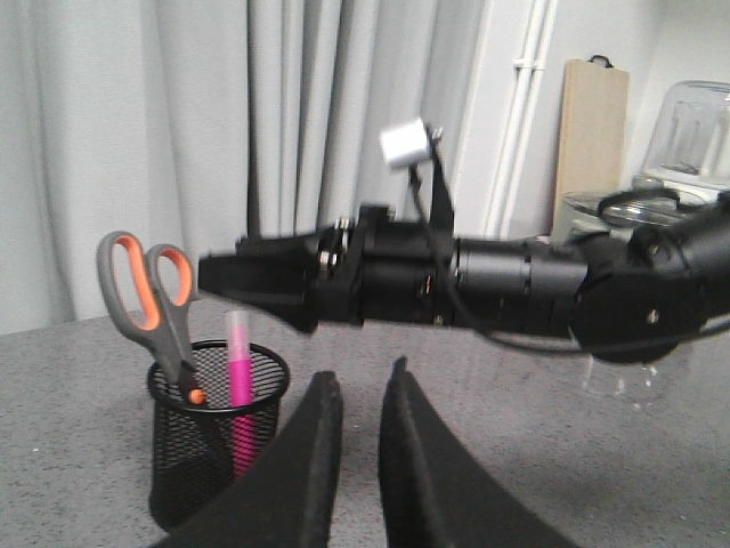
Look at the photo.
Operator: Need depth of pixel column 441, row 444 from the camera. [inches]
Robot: I'd estimate 3.3 inches.
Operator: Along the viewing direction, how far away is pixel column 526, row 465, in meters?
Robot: 0.474 meters or so.
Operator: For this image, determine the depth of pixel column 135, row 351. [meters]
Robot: The camera is 0.565 meters from pixel column 135, row 351.
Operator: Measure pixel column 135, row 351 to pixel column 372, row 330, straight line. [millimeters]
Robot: About 264 millimeters.
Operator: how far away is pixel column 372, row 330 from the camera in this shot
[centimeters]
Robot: It's roughly 68.0 centimeters from the lens.
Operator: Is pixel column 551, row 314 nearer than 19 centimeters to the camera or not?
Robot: no
